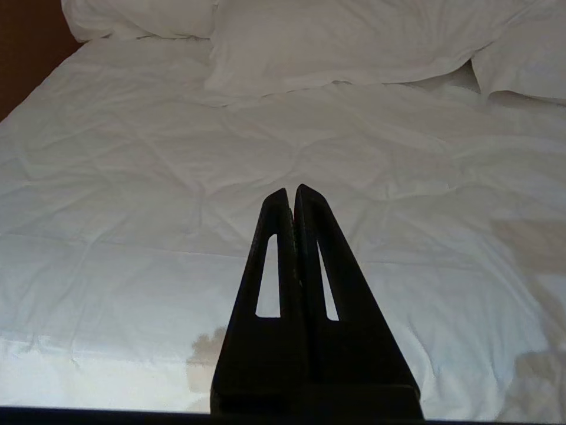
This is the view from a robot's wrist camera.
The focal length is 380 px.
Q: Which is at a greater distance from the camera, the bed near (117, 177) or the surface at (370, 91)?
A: The surface at (370, 91)
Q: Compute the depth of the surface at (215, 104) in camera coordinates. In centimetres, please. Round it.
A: 87 centimetres
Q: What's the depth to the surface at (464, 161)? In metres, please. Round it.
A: 0.72 metres
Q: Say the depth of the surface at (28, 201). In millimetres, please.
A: 626 millimetres
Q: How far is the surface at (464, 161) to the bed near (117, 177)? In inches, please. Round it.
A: 25 inches
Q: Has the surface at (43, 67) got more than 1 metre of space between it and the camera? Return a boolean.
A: True
